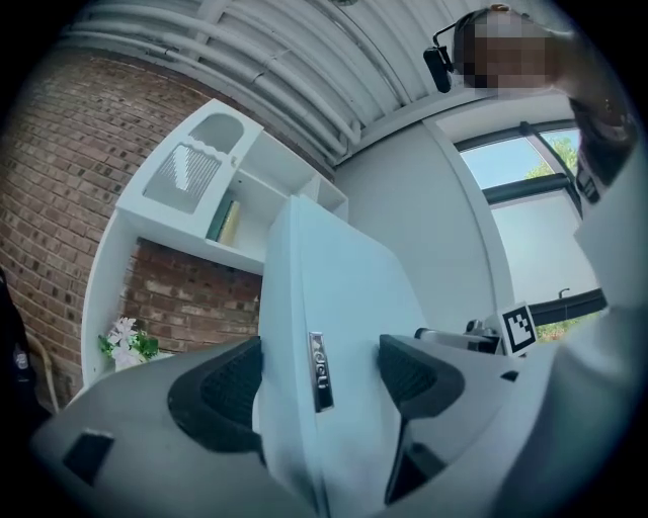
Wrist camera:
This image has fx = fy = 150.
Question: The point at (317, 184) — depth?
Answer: The camera is 851 millimeters from the point at (317, 184).

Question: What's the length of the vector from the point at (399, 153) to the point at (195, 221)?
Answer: Just about 1500 millimeters.

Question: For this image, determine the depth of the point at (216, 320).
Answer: 627 millimeters, roughly.

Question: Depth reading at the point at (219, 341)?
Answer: It's roughly 610 millimeters from the lens.

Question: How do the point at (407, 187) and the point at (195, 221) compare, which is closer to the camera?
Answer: The point at (195, 221), I think.

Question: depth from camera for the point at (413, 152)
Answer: I'd say 991 millimeters.

